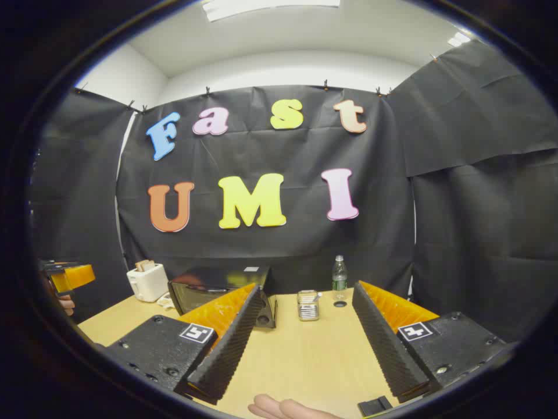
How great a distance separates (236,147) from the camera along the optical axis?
0.99 meters

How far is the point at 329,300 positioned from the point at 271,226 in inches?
19.41

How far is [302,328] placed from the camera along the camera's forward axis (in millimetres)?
503

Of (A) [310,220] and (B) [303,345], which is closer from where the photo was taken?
(B) [303,345]

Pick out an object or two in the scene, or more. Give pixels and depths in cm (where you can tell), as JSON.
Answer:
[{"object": "bottle", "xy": [339, 277], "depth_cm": 68.2}, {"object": "clear glass container", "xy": [308, 305]}, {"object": "oven", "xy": [218, 286], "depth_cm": 51.3}]

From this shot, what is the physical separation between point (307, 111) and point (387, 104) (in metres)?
0.62

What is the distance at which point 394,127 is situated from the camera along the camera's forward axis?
947mm

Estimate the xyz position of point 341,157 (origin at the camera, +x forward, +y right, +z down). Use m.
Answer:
(0.959, 0.339, -0.328)

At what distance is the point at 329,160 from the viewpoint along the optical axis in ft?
3.16

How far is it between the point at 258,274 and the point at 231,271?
12.3 centimetres

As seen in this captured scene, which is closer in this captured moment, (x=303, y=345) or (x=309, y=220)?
(x=303, y=345)

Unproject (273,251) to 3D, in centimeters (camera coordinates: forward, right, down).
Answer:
(92.0, -3.1, 24.0)

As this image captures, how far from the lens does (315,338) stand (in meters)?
0.43

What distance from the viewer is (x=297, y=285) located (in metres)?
0.89

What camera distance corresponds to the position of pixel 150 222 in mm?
941

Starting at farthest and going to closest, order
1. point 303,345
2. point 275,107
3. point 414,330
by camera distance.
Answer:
1. point 275,107
2. point 303,345
3. point 414,330

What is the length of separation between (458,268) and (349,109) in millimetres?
1201

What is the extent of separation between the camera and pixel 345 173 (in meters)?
0.94
